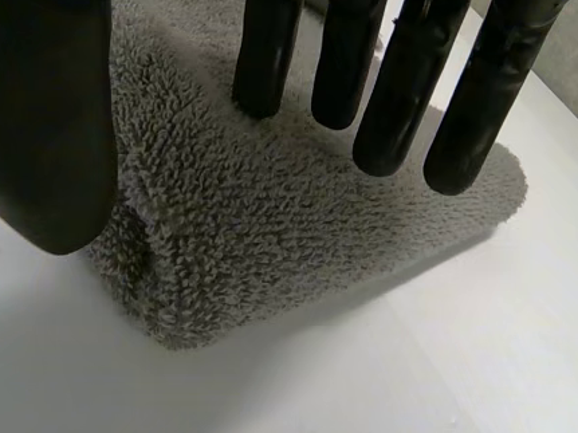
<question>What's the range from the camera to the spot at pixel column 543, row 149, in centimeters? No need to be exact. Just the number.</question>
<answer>46</answer>
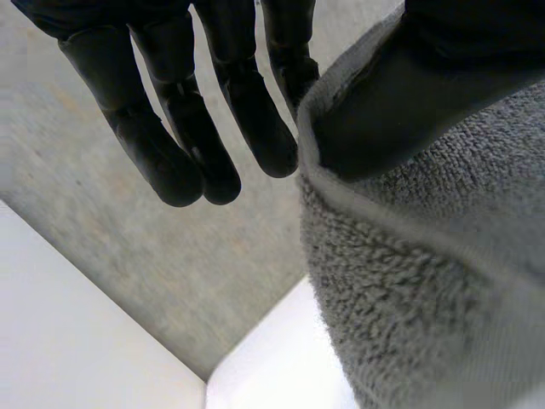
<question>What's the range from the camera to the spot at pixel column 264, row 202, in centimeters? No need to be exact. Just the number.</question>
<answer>72</answer>
